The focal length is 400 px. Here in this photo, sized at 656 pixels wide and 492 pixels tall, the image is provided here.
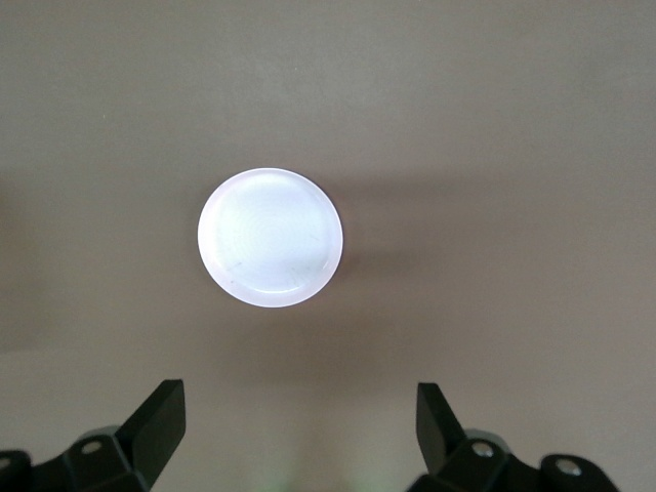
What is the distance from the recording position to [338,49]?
0.463 m

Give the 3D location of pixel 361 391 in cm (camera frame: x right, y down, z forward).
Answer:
(4.6, 21.5, 59.2)

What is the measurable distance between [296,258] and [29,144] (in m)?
0.364

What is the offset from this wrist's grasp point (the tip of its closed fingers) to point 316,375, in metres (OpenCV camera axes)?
(-0.010, 0.129, 0.421)

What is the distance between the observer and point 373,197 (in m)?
0.513

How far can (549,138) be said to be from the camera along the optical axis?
49.4 cm

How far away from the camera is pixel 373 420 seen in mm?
607

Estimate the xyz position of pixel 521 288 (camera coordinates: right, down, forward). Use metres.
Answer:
(0.265, 0.057, 0.549)

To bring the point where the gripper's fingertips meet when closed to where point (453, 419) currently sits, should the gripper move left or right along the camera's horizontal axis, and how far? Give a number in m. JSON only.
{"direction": "right", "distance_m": 0.048}

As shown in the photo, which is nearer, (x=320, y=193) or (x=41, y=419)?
(x=320, y=193)

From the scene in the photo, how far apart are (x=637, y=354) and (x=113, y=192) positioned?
76.8 cm

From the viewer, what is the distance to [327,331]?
1.856 feet

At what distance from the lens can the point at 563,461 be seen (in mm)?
95

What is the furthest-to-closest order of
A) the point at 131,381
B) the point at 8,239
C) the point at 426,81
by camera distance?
the point at 131,381 > the point at 8,239 > the point at 426,81

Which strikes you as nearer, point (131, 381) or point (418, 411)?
point (418, 411)

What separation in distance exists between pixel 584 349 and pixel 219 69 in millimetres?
628

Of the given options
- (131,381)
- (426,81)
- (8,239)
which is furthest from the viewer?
(131,381)

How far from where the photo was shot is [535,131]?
0.491 m

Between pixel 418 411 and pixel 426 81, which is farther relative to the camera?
pixel 426 81

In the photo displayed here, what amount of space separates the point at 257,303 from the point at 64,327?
0.935ft

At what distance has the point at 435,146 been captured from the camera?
495 millimetres

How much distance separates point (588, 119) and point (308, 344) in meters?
0.470

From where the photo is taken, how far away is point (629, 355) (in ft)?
1.896

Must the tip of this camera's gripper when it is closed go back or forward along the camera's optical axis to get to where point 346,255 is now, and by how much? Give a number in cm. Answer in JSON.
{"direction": "forward", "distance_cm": 37.0}

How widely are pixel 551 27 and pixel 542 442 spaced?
0.591 m

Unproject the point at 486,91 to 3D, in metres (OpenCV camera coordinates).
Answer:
(0.189, -0.189, 0.478)

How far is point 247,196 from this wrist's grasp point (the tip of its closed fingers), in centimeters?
37.8
